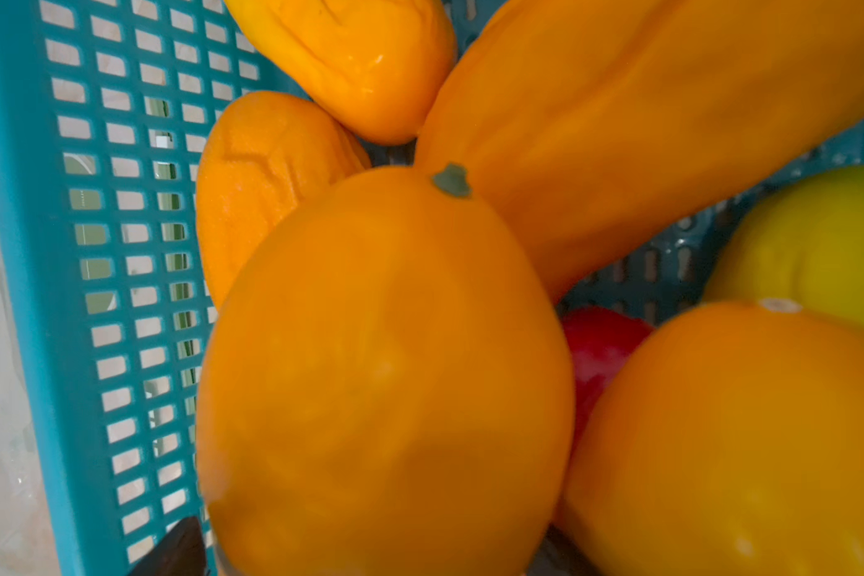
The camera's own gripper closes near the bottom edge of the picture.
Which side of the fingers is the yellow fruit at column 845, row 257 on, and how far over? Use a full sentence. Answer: Lining my fingers up with the yellow fruit at column 845, row 257 takes a sideways move of 9.7 centimetres to the right.
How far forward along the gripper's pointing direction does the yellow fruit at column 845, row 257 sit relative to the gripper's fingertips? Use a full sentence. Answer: In the gripper's forward direction, the gap from the tips to the yellow fruit at column 845, row 257 measures 1.9 centimetres.
